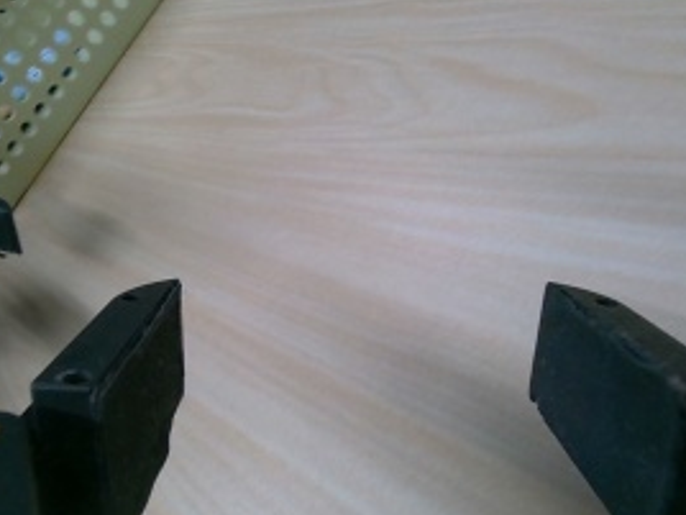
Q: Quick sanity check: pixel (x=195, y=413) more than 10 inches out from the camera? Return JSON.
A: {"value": false}
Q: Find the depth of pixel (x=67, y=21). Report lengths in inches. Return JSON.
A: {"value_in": 13.5}
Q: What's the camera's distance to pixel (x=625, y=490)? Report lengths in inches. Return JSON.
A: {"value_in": 3.0}
